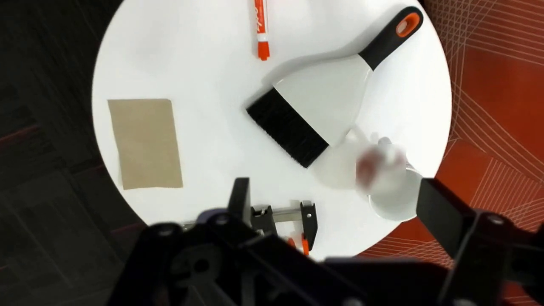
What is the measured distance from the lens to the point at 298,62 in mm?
489

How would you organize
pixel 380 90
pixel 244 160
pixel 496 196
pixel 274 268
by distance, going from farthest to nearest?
1. pixel 496 196
2. pixel 244 160
3. pixel 380 90
4. pixel 274 268

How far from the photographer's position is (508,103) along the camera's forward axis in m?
0.81

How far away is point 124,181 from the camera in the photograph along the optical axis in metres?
0.56

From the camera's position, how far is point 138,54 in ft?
1.58

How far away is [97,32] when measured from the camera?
110.9cm

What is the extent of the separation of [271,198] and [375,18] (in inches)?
13.60

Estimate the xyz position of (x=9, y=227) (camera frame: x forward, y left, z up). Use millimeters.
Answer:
(1427, 1214, -336)

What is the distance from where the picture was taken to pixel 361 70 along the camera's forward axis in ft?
1.55

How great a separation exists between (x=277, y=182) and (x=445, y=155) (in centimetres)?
59.8

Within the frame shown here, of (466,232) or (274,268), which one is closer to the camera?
(274,268)

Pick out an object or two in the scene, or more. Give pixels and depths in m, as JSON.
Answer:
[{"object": "mug", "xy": [393, 199], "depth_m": 0.545}]

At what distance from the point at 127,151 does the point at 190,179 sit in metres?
0.12

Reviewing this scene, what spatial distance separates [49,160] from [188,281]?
1.49 m

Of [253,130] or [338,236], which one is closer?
[253,130]

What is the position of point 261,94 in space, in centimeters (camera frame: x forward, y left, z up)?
(50.9, 2.2, 9.7)

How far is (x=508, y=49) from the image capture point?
2.486 feet

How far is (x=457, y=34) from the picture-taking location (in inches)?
30.15
